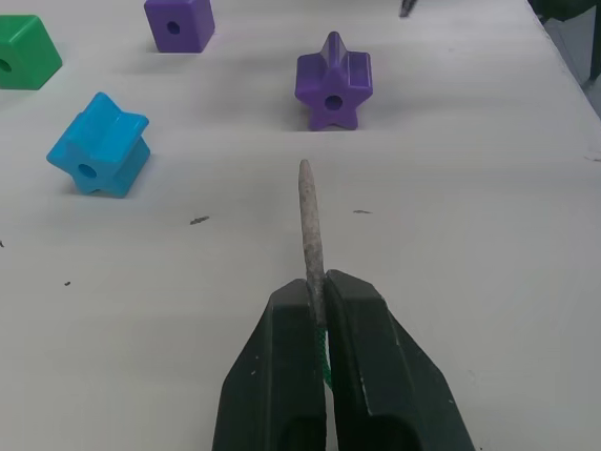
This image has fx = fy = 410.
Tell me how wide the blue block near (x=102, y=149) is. Roughly 0.029 m
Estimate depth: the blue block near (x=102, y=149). Roughly 0.145 m
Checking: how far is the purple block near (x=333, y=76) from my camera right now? Roughly 0.156 m
